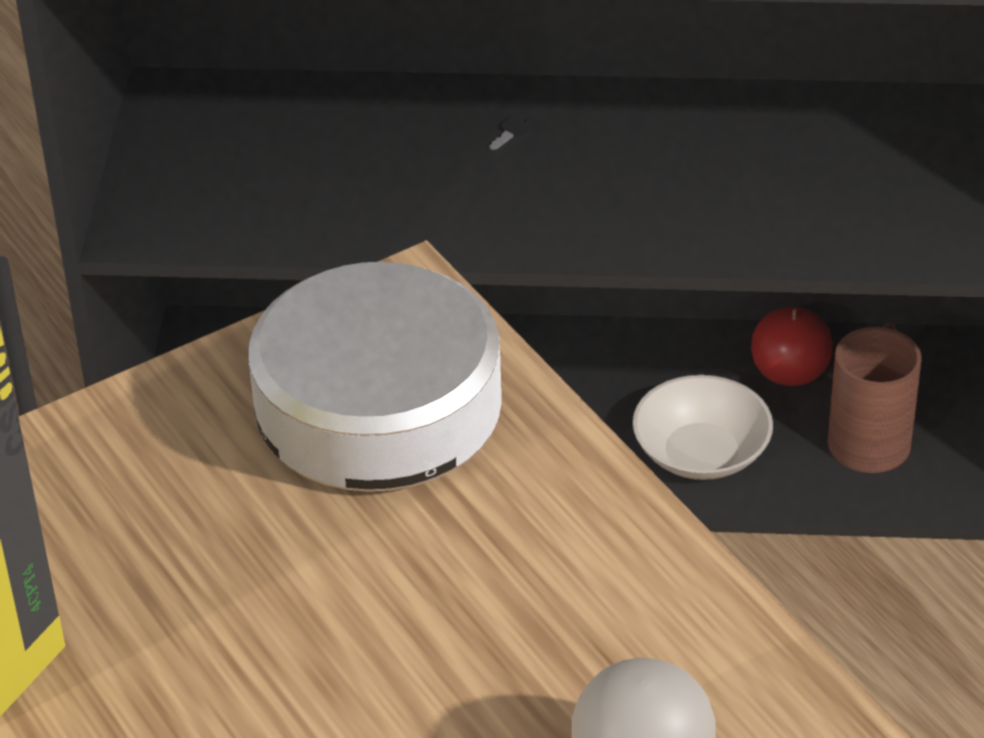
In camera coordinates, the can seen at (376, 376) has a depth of 0.88 metres.
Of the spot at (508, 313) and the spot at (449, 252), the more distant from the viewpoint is the spot at (508, 313).
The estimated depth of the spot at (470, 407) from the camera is 0.88 metres.
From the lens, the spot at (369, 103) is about 2.05 metres away.
